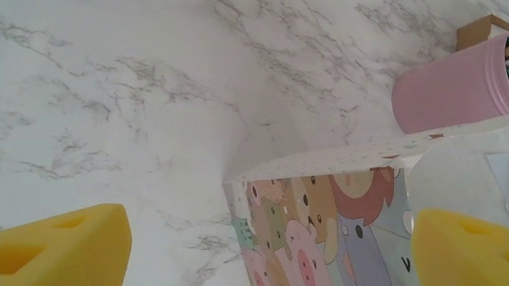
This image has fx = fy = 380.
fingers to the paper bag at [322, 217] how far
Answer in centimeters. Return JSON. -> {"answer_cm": 12.0}
